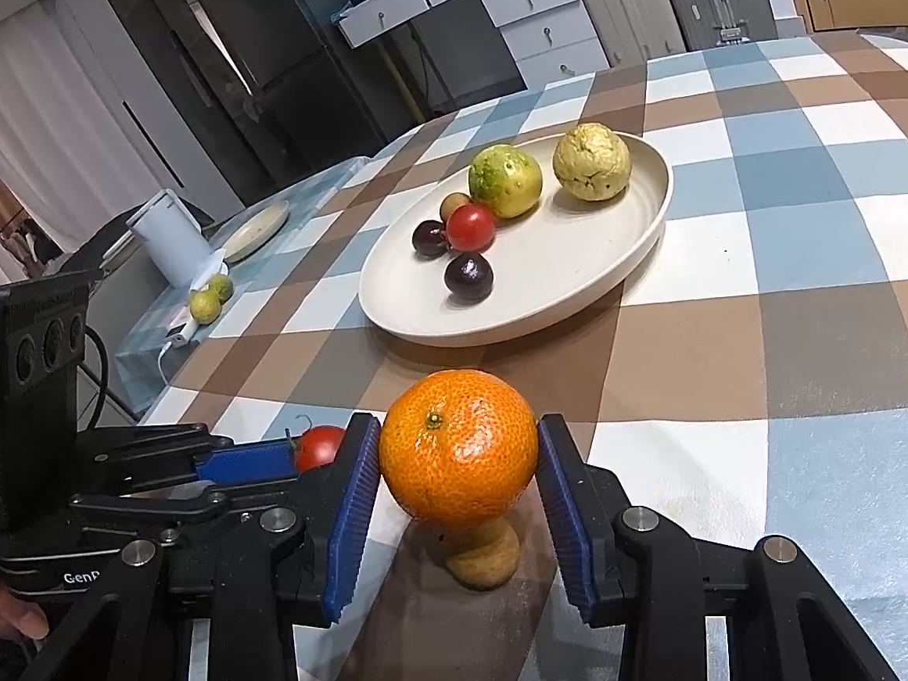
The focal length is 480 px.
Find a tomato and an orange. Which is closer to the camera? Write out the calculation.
Tomato: pixel (471, 227), depth ≈ 29.5 cm
Orange: pixel (457, 453), depth ≈ 10.5 cm
Comparison: 10.5 < 29.5
Answer: orange
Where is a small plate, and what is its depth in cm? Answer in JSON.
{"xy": [258, 231], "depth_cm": 96.8}
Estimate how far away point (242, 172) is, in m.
2.959
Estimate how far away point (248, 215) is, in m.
1.291
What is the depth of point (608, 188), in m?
0.269
